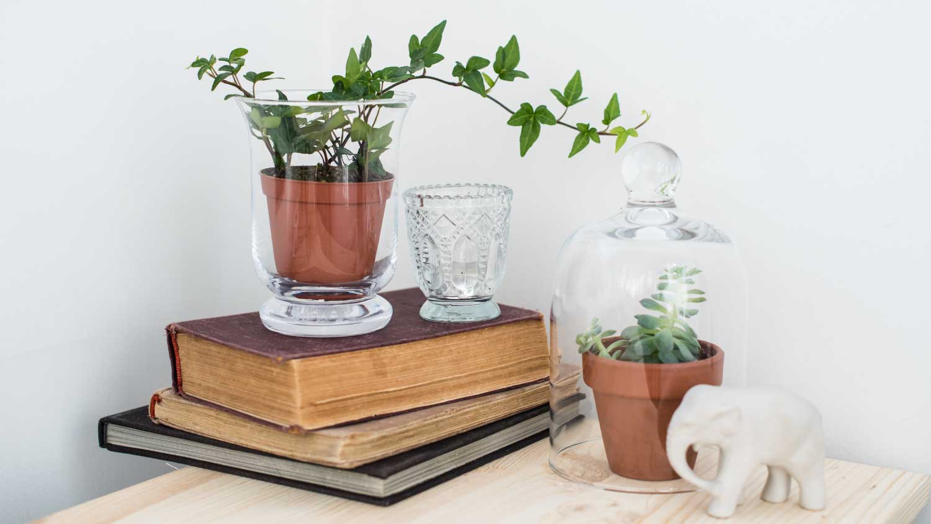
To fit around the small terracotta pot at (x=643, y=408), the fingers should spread 89 mm.
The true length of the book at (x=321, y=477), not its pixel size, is 266 mm.
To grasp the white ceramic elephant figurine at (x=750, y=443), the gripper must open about 85 mm.
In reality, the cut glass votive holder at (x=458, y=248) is 62 mm wide.
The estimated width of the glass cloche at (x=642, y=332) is 117 mm.
